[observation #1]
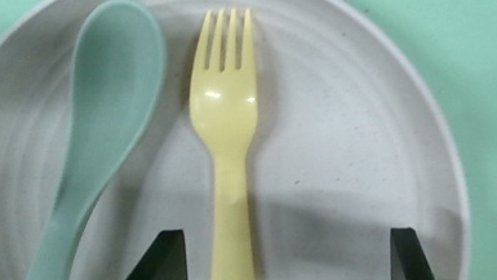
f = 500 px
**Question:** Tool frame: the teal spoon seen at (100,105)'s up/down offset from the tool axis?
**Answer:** That's 0.042 meters up, gripper frame.

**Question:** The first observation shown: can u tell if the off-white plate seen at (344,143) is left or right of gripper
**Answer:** Looks like right.

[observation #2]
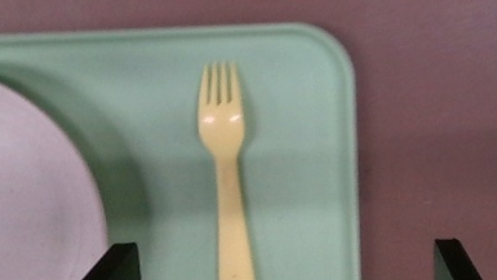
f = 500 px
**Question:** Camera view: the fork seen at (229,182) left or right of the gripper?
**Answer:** Left, I think.

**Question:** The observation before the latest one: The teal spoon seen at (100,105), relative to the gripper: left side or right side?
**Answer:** Going by the photo, left.

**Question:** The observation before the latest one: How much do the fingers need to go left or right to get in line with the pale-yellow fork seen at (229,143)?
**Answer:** Just about 0.024 meters left.

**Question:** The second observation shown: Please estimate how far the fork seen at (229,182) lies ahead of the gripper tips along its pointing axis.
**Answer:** 0.129 meters or so.

